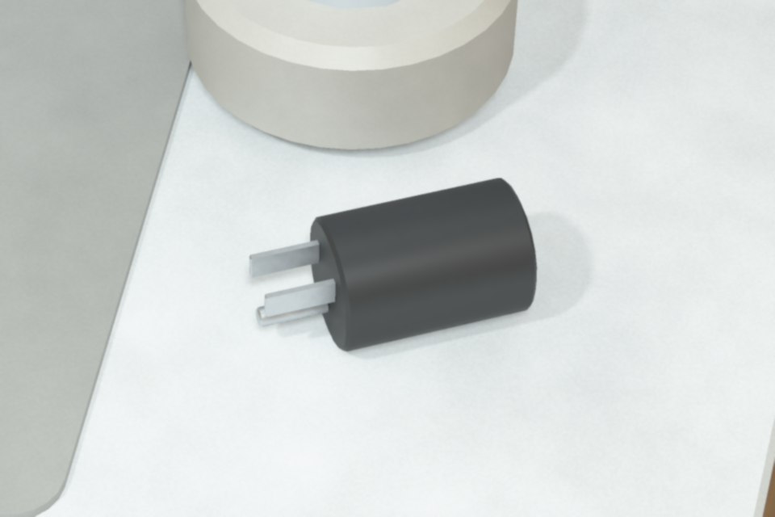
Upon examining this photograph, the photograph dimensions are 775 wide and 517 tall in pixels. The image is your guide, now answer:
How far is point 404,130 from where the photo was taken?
625 mm

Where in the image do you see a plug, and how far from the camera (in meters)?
(408,266), 0.571 meters

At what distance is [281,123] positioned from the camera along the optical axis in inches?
24.62

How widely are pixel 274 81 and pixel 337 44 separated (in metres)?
0.020

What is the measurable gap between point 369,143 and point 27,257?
3.54 inches

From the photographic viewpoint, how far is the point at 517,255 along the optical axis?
0.577 meters

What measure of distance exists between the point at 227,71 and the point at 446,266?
8.9 cm

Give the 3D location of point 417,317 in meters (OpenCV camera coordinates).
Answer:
(0.007, 0.014, 0.578)

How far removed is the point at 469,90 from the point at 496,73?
0.012 m

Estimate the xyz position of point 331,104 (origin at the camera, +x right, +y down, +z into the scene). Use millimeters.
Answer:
(-14, -38, 616)

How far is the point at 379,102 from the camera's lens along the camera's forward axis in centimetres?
61.6

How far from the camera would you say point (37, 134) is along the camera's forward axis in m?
0.633

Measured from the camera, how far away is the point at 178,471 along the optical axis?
565mm

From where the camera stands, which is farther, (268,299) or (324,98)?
(324,98)

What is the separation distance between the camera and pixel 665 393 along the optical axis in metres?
0.584

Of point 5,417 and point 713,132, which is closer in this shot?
point 5,417

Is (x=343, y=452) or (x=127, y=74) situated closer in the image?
(x=343, y=452)

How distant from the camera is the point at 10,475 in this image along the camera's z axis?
55.9cm
